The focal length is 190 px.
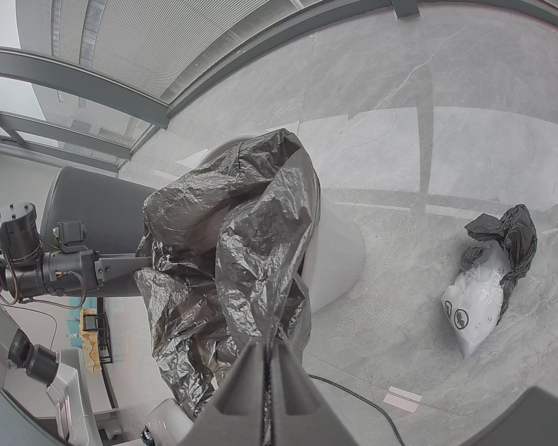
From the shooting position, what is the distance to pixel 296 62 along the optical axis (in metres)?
0.516

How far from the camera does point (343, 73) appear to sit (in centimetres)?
40.7

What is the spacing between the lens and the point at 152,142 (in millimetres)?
1413

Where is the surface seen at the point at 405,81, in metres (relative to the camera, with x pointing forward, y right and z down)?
(0.314, 0.265, -0.293)

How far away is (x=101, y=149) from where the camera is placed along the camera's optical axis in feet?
5.941

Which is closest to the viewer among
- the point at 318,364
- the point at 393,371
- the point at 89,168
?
the point at 393,371

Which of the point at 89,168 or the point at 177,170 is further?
the point at 89,168

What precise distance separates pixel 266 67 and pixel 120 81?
1.075m

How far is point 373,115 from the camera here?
0.349 metres

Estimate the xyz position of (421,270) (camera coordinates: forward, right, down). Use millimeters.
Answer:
(259, 223, 69)

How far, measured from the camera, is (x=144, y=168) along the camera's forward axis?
1403 millimetres

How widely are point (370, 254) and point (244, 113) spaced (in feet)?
1.944

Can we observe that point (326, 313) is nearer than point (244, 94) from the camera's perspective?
Yes

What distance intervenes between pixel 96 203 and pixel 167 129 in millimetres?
1152

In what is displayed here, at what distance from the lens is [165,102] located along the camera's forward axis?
1119 millimetres

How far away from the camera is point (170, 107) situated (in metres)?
1.106

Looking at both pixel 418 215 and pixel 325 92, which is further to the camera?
pixel 325 92

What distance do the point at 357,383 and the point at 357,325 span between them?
0.109 meters

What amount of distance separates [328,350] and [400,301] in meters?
0.159

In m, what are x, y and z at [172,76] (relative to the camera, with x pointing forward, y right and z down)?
(0.871, -0.590, -0.865)

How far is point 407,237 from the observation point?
0.925 feet

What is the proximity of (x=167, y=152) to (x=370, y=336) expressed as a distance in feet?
4.266

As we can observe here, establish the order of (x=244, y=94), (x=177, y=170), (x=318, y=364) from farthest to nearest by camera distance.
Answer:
(x=177, y=170)
(x=244, y=94)
(x=318, y=364)
